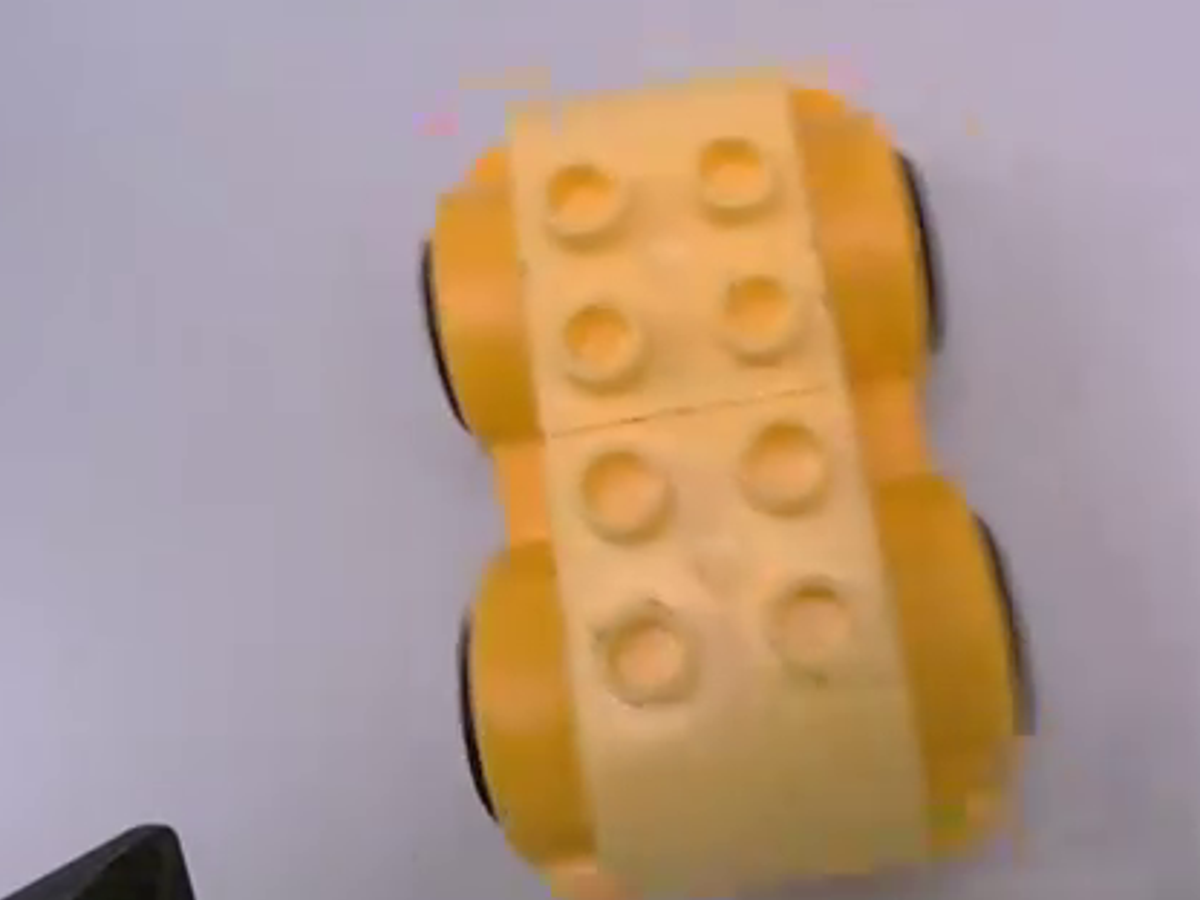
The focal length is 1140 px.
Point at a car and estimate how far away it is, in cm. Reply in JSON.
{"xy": [711, 491], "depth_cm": 11.2}
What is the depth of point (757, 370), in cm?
11.5
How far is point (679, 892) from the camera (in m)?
0.12
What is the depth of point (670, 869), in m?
0.11
